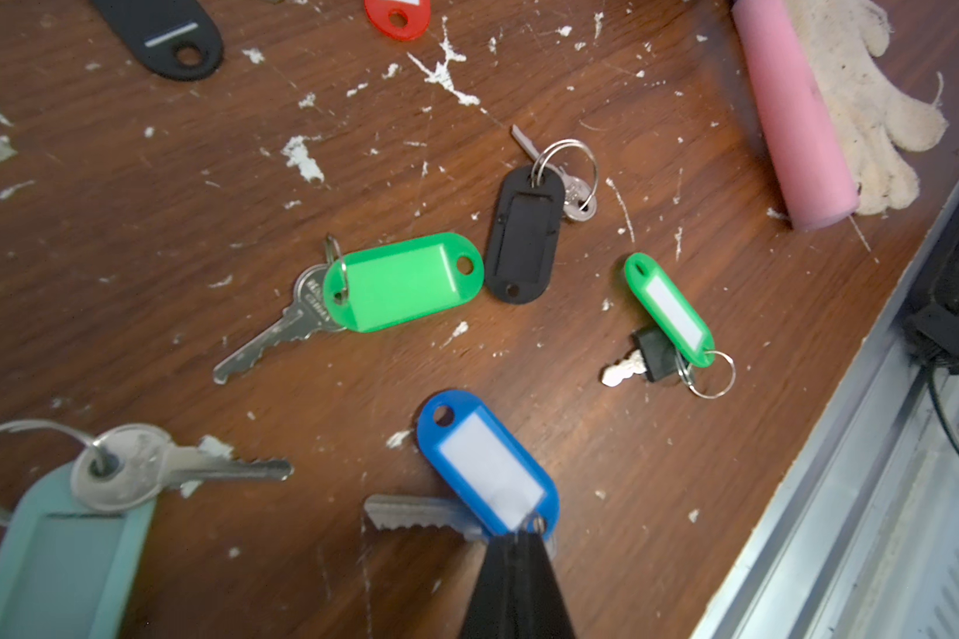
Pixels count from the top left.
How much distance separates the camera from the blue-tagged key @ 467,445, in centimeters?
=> Approx. 11.5 cm.
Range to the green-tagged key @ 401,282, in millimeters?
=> Approx. 118 mm.
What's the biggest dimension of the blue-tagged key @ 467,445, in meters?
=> Approx. 0.052 m.
